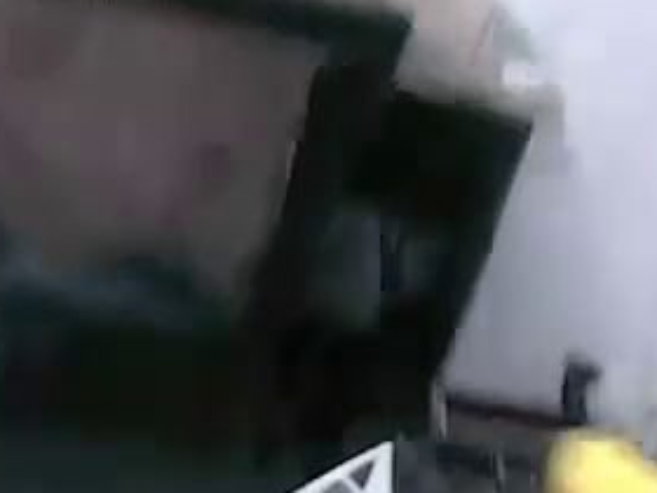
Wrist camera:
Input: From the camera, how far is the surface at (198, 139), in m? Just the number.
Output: 0.74
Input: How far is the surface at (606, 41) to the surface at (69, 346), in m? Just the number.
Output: 1.23
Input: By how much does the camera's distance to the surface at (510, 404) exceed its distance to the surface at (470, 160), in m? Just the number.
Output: 0.32
